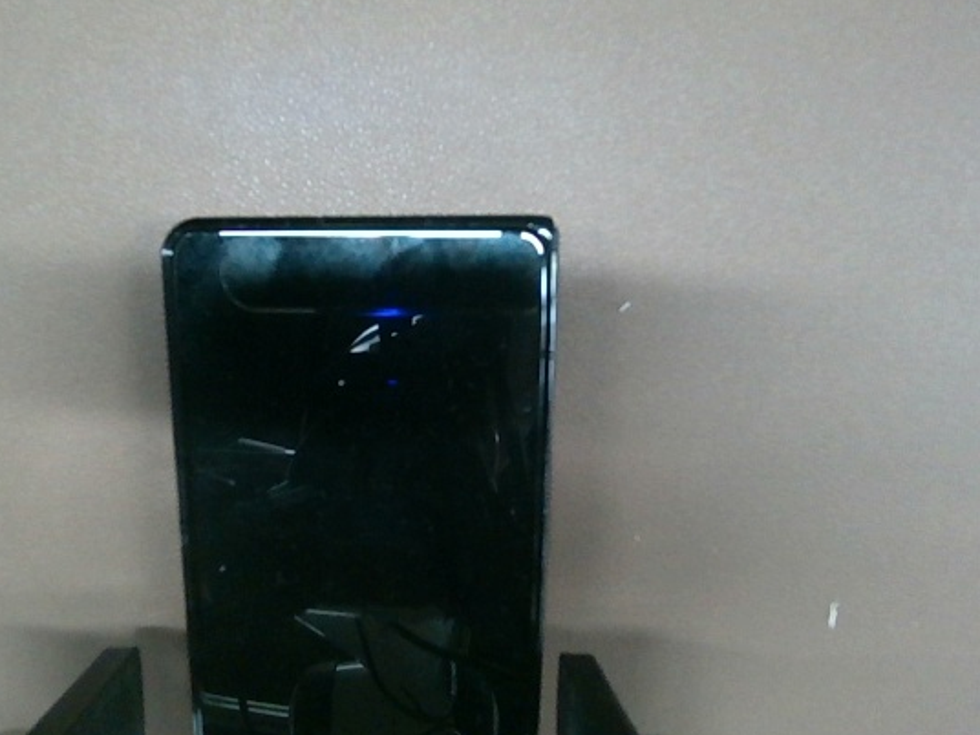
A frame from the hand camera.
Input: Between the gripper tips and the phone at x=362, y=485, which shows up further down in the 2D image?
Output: the gripper tips
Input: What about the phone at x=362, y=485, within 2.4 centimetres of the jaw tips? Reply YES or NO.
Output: NO
